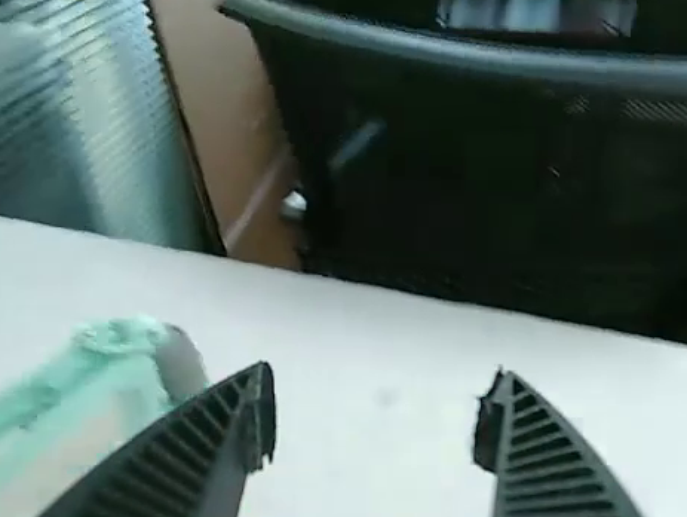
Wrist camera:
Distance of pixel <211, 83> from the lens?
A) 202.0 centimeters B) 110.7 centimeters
B) 110.7 centimeters
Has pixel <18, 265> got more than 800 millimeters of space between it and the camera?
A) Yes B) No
B) No
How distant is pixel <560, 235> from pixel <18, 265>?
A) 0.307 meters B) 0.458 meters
B) 0.458 meters
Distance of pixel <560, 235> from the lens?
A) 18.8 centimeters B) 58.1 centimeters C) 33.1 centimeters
B) 58.1 centimeters
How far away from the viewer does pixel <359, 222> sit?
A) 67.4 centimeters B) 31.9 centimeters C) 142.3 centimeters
A) 67.4 centimeters
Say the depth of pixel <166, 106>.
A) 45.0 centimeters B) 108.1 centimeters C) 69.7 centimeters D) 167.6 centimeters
B) 108.1 centimeters
